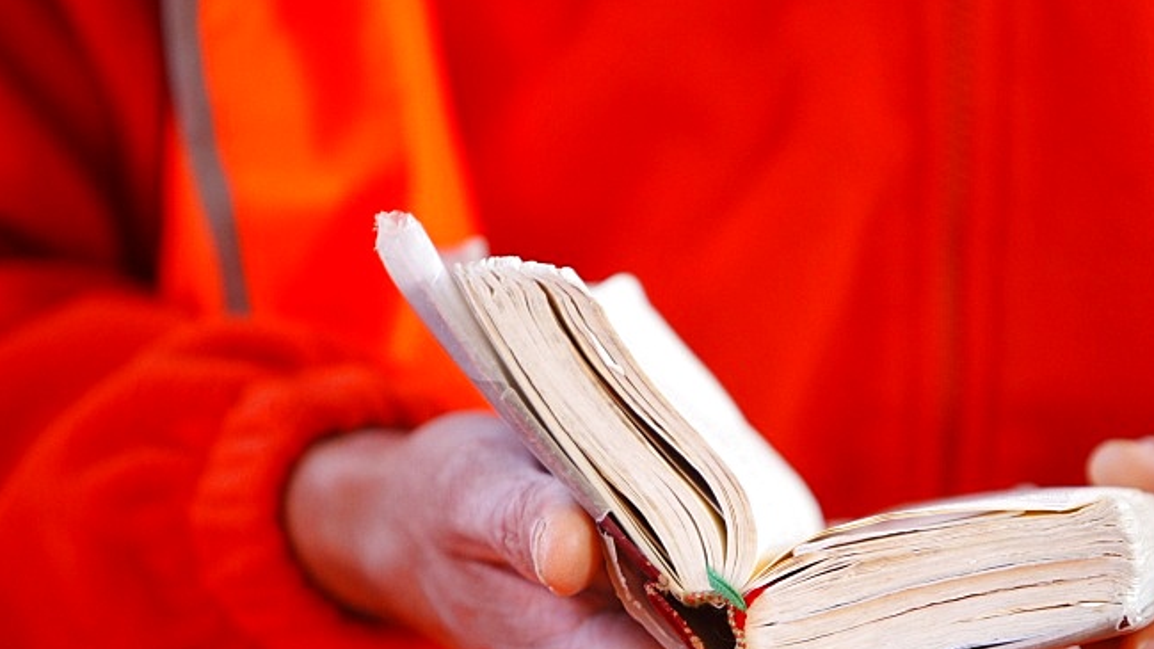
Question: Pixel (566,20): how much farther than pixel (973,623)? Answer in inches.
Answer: 6.6 inches

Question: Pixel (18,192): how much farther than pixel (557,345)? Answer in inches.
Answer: 7.7 inches

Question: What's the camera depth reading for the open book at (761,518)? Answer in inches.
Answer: 15.5 inches

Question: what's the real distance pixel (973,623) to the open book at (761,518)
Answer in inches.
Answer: 2.0 inches

